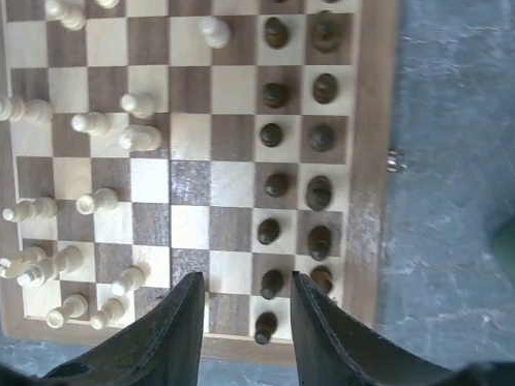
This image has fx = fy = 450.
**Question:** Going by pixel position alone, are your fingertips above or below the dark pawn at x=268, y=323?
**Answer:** Above

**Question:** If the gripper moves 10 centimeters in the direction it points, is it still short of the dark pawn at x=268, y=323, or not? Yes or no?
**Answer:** No

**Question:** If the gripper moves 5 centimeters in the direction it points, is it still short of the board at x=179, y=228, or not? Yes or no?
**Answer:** Yes

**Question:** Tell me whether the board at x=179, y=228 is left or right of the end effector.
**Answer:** Left

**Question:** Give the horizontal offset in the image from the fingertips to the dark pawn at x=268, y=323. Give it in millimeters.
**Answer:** Right: 13 millimeters

